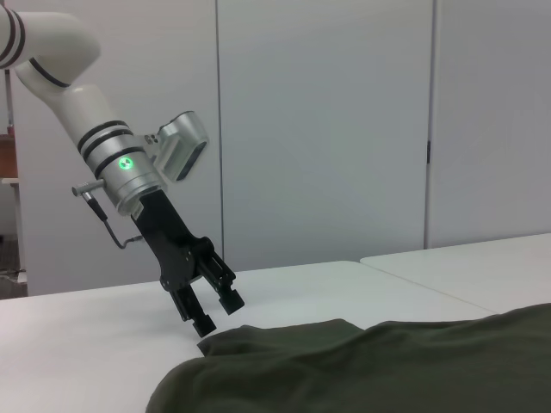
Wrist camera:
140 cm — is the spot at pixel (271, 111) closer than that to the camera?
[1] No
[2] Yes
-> 2
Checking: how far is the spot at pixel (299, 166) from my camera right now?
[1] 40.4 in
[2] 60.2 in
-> 1
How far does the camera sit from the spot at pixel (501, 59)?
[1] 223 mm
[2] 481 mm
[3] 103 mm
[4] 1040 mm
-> 4
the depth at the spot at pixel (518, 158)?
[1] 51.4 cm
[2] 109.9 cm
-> 2
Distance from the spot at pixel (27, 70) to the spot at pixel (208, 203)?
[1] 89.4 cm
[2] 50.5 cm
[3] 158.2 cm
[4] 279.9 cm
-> 2
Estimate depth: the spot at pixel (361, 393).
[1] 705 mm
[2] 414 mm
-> 2
